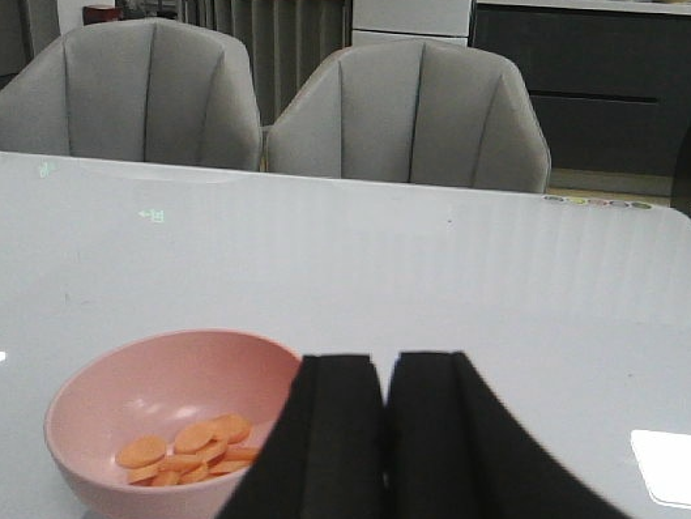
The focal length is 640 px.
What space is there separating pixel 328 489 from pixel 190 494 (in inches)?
9.69

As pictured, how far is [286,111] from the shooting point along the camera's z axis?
3.524 feet

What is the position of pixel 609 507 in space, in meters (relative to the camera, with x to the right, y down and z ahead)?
(0.029, 0.027, 0.071)

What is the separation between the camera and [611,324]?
1.766 ft

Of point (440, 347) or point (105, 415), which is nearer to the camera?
point (105, 415)

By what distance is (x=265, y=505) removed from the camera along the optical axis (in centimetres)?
7.6

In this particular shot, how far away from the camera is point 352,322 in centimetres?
53.2

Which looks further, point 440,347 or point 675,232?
point 675,232

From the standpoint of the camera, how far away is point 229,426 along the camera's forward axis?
0.407 meters

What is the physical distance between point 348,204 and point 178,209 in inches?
7.86

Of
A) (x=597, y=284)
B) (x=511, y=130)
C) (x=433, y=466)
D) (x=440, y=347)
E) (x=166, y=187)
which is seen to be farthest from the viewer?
(x=511, y=130)

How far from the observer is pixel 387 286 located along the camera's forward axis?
23.22 inches

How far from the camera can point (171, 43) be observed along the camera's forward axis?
1.149m

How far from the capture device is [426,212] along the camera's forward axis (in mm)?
769

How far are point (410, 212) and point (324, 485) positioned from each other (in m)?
0.696

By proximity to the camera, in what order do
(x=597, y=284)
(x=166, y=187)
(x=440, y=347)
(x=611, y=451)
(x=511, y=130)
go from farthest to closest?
(x=511, y=130) → (x=166, y=187) → (x=597, y=284) → (x=440, y=347) → (x=611, y=451)

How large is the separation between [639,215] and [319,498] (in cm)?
79.5

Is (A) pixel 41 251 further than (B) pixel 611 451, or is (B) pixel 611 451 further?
(A) pixel 41 251

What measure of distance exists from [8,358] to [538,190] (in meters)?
0.754

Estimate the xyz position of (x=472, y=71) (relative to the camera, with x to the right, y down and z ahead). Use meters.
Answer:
(0.215, -0.319, 1.064)

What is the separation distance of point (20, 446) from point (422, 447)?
0.372 metres

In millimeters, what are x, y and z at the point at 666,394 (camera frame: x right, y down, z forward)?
(229, 96, 454)

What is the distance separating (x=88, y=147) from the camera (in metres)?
1.167
